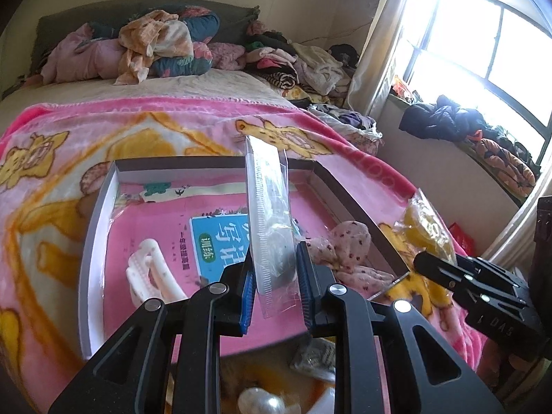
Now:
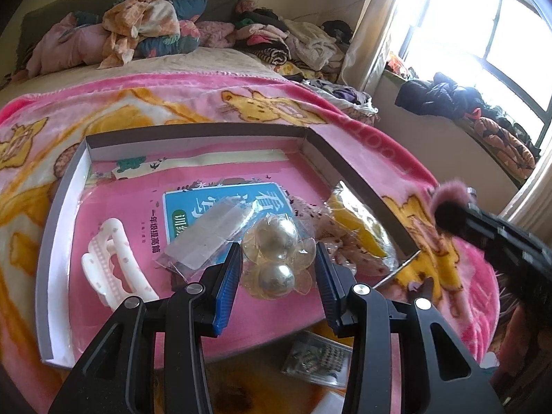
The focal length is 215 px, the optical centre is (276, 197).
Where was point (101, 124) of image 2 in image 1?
[124, 145]
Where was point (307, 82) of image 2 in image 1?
[314, 107]
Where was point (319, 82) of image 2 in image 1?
[325, 107]
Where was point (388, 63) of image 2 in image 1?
[393, 87]
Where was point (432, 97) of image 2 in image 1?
[435, 121]
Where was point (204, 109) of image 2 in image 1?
[220, 137]
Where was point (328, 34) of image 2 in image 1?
[335, 58]
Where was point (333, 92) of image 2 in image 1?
[339, 117]
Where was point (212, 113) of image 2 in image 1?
[227, 142]
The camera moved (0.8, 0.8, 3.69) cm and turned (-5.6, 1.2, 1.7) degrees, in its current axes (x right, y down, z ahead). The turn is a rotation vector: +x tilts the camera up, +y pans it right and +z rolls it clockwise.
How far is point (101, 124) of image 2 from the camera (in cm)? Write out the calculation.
Same point in image 1: (124, 145)
Lens distortion: too large to triangulate
Depth ≈ 23.8 cm
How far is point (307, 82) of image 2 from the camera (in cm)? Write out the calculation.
Same point in image 1: (314, 107)
Lens distortion: too large to triangulate
Depth ≈ 132.1 cm
